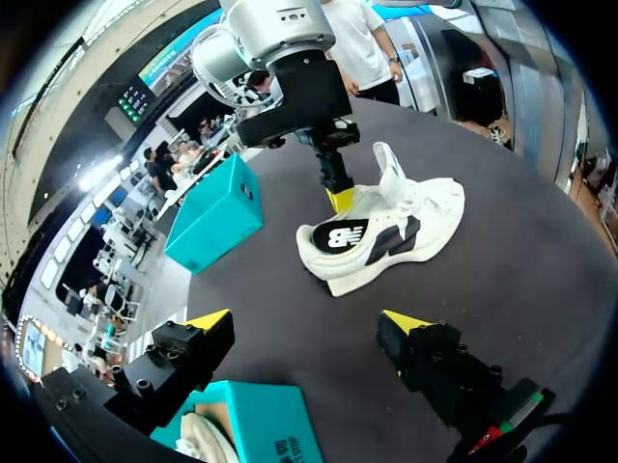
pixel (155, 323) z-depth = 84.3 inches.
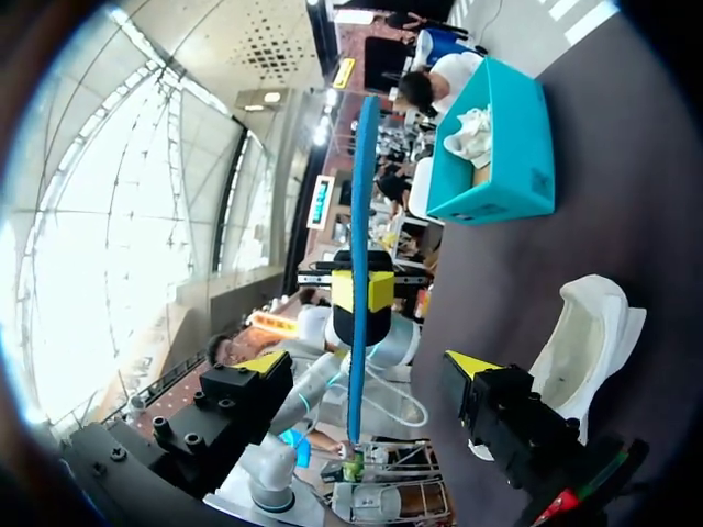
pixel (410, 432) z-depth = 31.7 inches.
